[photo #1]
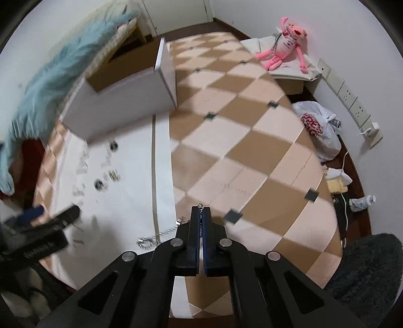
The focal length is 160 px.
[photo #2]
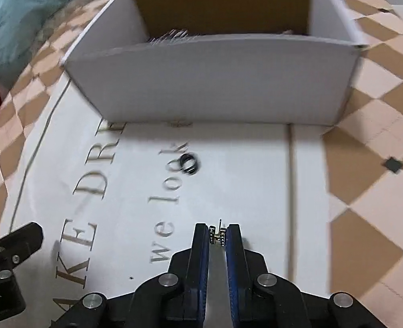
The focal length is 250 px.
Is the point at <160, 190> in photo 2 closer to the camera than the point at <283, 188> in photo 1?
no
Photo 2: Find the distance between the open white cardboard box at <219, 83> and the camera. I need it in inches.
5.4 inches
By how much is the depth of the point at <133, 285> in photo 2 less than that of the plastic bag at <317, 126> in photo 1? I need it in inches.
11.4 inches
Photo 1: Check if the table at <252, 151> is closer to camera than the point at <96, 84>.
yes
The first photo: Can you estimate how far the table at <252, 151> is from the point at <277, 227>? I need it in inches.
3.2 inches
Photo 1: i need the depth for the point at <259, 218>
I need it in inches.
5.1 inches
